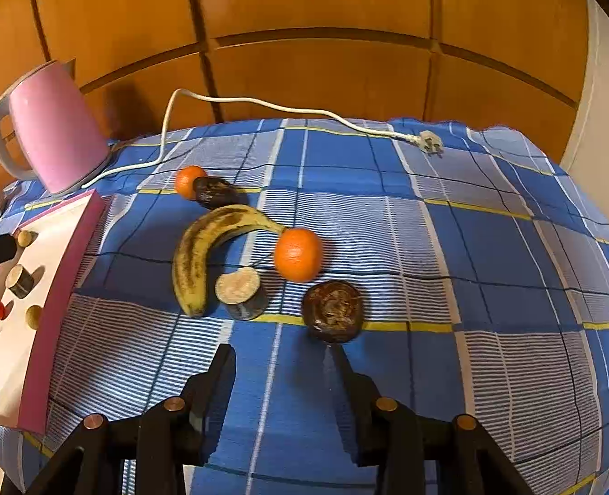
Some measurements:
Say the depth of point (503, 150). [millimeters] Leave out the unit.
400

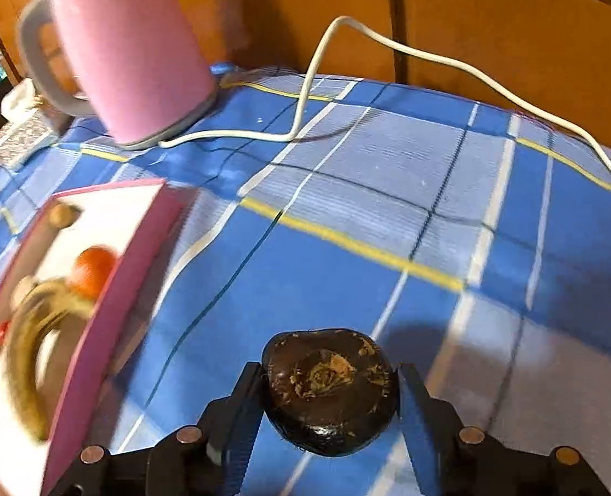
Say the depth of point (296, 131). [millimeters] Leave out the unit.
268

